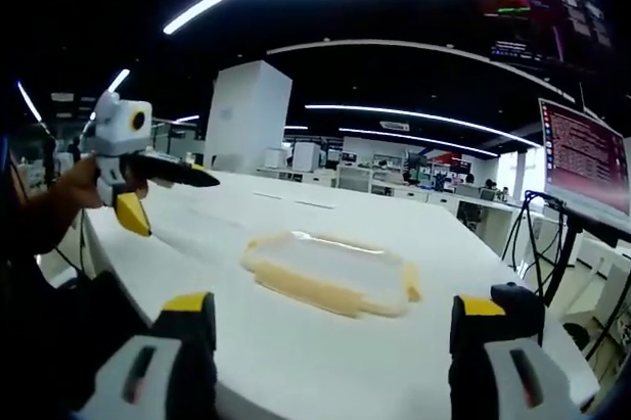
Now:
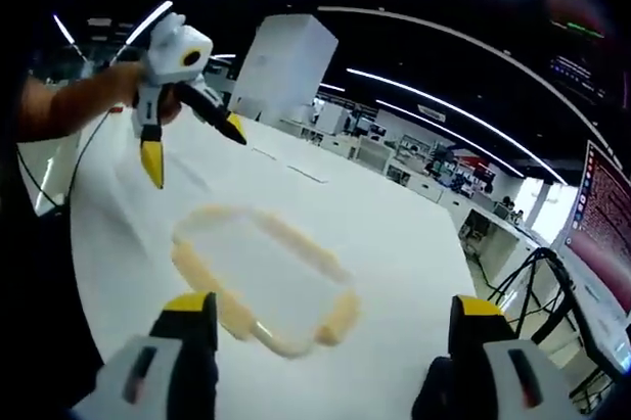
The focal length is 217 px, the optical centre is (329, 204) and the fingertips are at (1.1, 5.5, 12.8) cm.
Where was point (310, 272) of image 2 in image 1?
[373, 263]
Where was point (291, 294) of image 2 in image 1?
[370, 278]
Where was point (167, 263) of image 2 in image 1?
[254, 285]
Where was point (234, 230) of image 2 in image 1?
[298, 247]
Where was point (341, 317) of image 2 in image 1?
[414, 282]
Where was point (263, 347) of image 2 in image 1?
[374, 315]
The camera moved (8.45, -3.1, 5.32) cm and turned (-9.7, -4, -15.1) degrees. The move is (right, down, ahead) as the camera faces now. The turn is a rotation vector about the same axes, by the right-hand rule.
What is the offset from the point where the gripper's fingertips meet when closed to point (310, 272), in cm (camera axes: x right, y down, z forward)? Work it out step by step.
Match in image 1: (373, 263)
Lens distortion: small
Without the rotation = (373, 263) rotated by (9.7, 4, 15.1) degrees = (375, 237)
Shift in x = 375 - 310 = 65 px
Pixels from centre = 375 - 329 = 46 px
Depth = (focal length * move right - pixels from centre * move ahead) / shift = (217 * 8.45 - 46 * 5.32) / 65 = (1833.65 - 244.72) / 65 = 1588.93 / 65 = 24.4 cm
Right of the camera: about -2.2 cm
Down from the camera: about 8.0 cm
From the fingertips = (right, down, depth) - fingertips = (-2.2, 8.0, 24.4) - (1.1, 5.5, 12.8) = (-3.3, 2.5, 11.6) cm
Would closing now pinch that exact spot? no
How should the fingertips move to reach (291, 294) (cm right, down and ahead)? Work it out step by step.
Match in image 1: (370, 278)
Lens distortion: small
Without the rotation = (370, 278) rotated by (9.7, 4, 15.1) degrees = (368, 250)
Shift in x = 368 - 291 = 77 px
Pixels from centre = 368 - 329 = 39 px
Depth = (focal length * move right - pixels from centre * move ahead) / shift = (217 * 8.45 - 39 * 5.32) / 77 = (1833.65 - 207.48) / 77 = 1626.17 / 77 = 21.1 cm
Right of the camera: about -3.9 cm
Down from the camera: about 9.5 cm
From the fingertips = (right, down, depth) - fingertips = (-3.9, 9.5, 21.1) - (1.1, 5.5, 12.8) = (-5.0, 4.0, 8.3) cm
Would closing now pinch that exact spot? no
